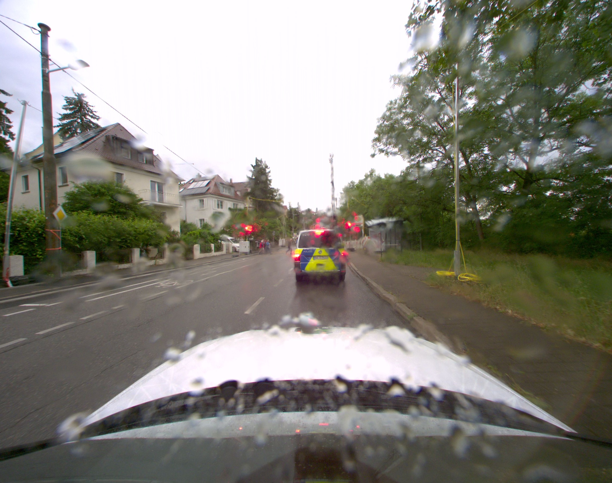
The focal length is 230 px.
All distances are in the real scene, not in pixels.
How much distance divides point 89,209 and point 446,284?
18979 millimetres

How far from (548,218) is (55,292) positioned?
733 inches

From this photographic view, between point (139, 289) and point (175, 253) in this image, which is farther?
point (175, 253)

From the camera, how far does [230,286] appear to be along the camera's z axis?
25.3 ft

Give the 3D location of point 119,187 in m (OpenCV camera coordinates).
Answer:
(-13.81, -3.78, 16.61)

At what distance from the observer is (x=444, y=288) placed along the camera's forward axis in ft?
19.4

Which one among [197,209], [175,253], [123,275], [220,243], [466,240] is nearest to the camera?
[123,275]

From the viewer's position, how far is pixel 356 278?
29.8 ft

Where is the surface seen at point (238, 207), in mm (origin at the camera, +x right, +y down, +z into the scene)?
(-13092, -5816, 41852)

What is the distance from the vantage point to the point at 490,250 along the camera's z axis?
12.9 m

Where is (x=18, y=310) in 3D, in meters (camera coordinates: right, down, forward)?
(-6.61, 1.57, 5.19)

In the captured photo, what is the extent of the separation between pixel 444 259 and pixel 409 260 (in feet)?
5.54

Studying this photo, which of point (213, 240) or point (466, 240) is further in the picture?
point (213, 240)

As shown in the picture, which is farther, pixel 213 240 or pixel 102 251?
pixel 213 240

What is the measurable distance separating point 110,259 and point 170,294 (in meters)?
7.83

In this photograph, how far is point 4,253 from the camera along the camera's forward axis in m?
7.50

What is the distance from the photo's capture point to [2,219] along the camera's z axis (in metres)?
7.62

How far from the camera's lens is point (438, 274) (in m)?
6.32

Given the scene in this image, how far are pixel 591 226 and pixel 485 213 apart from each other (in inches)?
431

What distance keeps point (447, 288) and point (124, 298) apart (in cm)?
846

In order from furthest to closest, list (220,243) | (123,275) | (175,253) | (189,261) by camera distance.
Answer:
(220,243) → (175,253) → (189,261) → (123,275)

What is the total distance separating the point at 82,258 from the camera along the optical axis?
10.8m

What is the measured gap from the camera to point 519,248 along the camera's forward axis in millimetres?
12711
